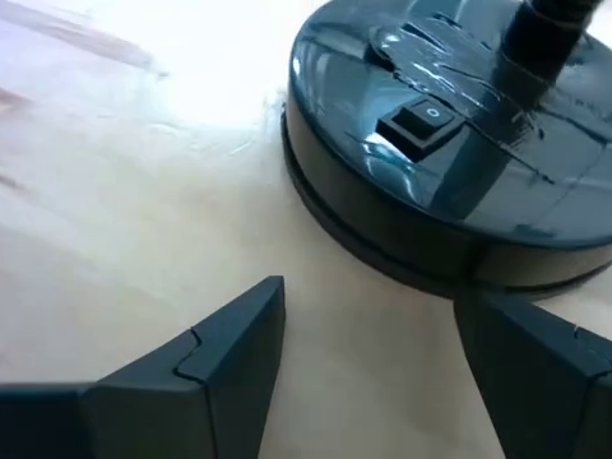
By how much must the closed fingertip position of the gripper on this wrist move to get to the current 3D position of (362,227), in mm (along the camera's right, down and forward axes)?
(-4, -18, 3)

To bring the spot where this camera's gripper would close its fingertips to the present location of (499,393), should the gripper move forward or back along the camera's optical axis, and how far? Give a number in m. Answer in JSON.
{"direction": "back", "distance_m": 0.026}

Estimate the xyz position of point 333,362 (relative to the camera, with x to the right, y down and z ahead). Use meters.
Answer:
(0.007, 0.032, 0.101)

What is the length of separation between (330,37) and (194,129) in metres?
0.053

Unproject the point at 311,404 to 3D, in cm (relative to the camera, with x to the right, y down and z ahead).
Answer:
(0.1, 4.0, 9.5)

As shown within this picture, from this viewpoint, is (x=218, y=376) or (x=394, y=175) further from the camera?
(x=394, y=175)

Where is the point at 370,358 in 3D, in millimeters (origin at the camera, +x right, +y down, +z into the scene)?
(16, 32, 102)

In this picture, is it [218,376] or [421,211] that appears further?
[421,211]

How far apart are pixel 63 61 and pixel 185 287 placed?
0.339 ft

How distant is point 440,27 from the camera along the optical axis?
13.6cm

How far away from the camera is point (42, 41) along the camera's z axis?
0.160 meters

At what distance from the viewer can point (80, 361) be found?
0.321 ft

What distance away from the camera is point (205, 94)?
150 mm

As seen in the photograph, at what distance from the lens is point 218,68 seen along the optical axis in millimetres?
159

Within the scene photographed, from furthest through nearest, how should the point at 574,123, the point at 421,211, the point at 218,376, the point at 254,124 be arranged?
the point at 254,124
the point at 574,123
the point at 421,211
the point at 218,376

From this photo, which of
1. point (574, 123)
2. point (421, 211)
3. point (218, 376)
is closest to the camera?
point (218, 376)

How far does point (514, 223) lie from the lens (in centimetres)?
9.6

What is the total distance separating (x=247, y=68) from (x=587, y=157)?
120 mm

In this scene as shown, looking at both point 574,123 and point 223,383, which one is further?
point 574,123

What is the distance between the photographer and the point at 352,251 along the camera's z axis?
117 mm

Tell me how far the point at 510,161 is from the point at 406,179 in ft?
0.101

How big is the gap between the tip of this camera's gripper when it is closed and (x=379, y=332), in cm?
0.9

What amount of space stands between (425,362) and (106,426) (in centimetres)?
8.1

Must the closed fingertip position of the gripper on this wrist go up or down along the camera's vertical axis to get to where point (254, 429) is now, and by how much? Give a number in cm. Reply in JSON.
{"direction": "down", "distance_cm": 2.1}

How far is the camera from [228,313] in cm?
8.3

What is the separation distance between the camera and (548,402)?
0.066 m

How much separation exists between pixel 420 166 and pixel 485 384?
5.3 cm
